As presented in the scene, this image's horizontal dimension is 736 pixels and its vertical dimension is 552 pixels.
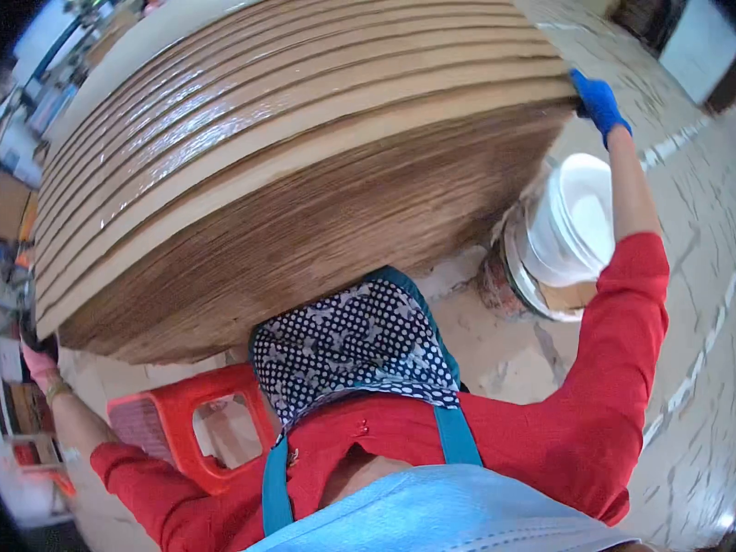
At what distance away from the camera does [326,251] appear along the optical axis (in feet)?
1.608

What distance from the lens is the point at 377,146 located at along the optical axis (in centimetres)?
30.3

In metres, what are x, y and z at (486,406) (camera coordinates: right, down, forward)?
(0.122, 0.134, 0.252)

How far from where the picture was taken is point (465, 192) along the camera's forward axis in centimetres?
50.2

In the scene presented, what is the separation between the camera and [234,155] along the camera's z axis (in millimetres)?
277

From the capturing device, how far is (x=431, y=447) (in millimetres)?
199

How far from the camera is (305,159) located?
0.289m

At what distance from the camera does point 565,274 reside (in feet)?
1.377

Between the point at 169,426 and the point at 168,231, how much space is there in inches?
17.03

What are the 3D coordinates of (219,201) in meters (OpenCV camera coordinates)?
(-0.165, -0.083, 0.275)

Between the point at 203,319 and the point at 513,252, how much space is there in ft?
2.174

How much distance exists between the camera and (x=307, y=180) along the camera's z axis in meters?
0.308

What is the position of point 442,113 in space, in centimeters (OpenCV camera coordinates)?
(8.9, -20.0, 29.6)

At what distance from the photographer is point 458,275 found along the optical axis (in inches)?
34.52

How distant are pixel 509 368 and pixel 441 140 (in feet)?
2.458

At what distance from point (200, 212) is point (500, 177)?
51.9cm
